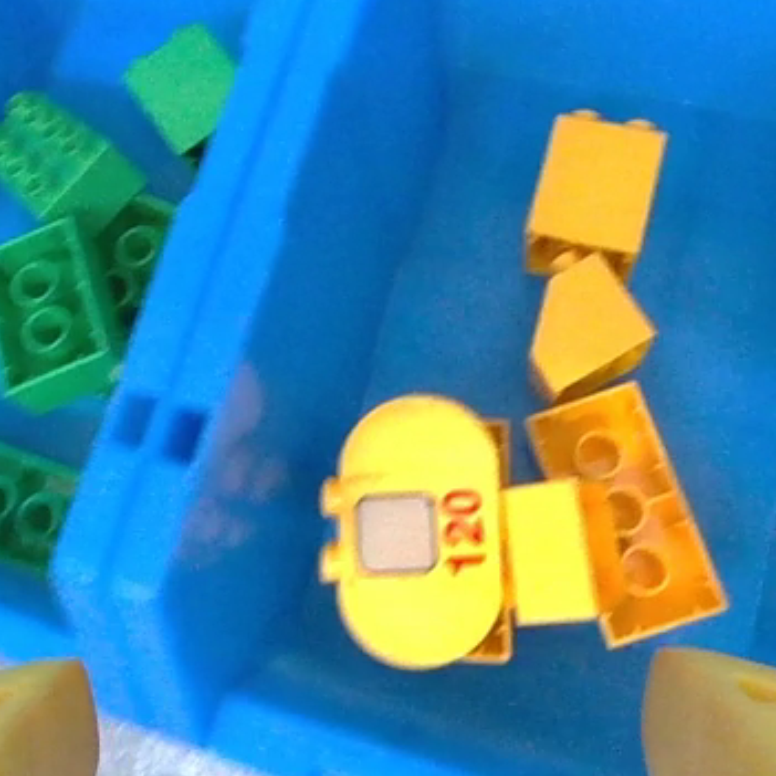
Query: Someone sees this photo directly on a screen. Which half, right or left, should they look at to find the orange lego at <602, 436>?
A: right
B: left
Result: A
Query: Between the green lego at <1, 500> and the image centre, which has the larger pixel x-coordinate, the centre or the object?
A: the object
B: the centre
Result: B
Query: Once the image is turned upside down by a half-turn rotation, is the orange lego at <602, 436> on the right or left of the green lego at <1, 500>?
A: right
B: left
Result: B
